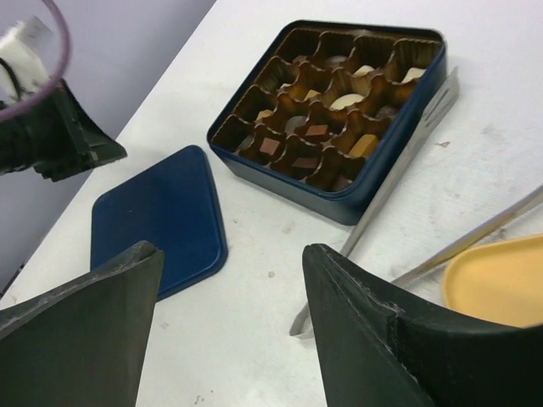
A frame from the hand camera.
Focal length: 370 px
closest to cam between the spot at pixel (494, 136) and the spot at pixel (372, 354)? the spot at pixel (372, 354)
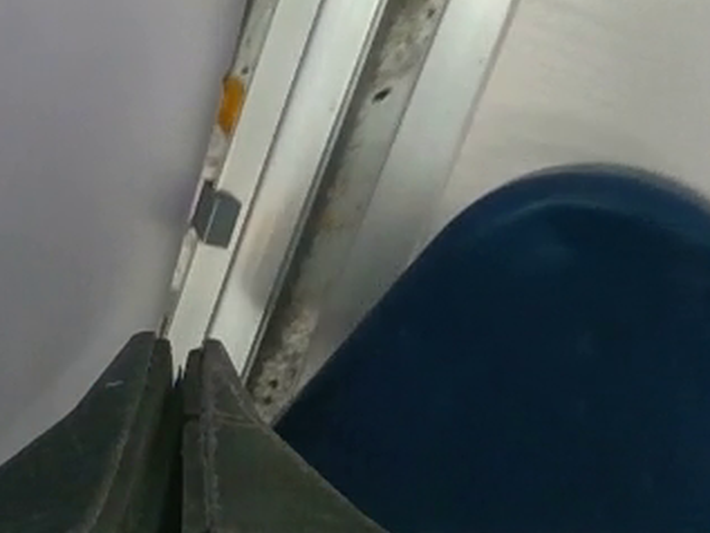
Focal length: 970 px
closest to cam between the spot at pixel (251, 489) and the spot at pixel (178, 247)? the spot at pixel (251, 489)
